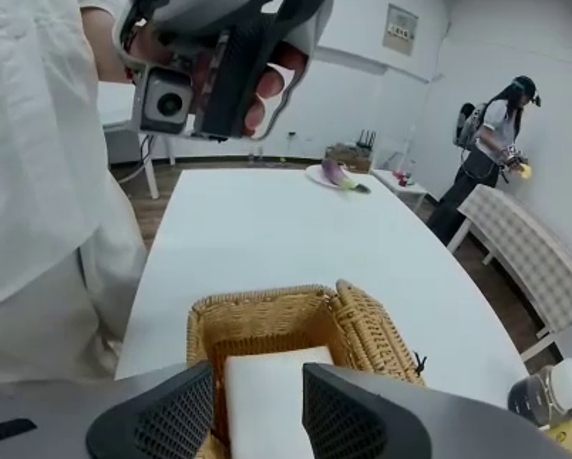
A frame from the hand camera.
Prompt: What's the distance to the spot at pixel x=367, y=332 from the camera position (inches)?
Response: around 6.0 inches

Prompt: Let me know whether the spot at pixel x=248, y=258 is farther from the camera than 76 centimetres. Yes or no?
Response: no

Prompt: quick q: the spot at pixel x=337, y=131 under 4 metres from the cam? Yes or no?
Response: yes

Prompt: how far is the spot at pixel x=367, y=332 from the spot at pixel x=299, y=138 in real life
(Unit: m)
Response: around 2.804 metres

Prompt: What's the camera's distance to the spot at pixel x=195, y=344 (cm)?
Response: around 12.8 centimetres

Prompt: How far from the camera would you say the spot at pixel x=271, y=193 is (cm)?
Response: around 50.7 centimetres

